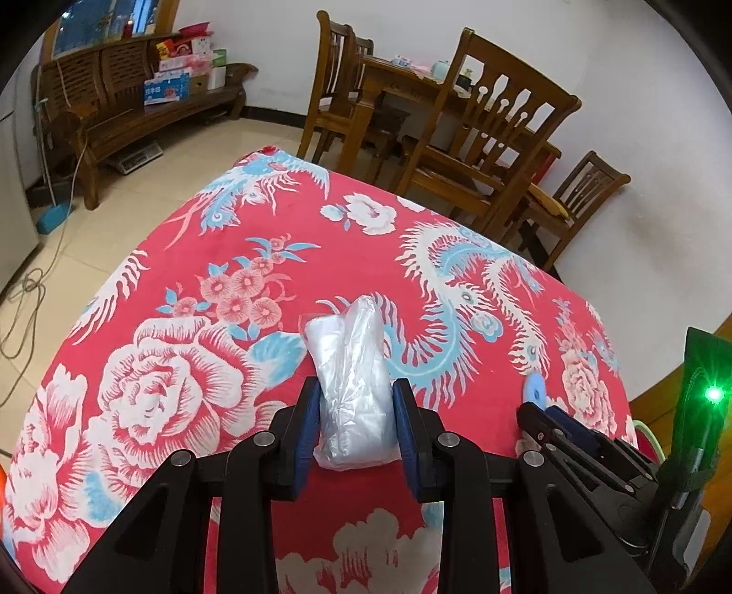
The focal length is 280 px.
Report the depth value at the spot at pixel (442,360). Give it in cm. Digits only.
18.6
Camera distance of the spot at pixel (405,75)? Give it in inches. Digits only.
27.2
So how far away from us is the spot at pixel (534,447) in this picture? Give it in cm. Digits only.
16.1
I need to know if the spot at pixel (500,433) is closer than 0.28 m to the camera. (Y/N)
Y
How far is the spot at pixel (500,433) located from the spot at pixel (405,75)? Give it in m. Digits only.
1.027
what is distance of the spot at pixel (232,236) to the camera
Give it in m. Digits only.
0.196
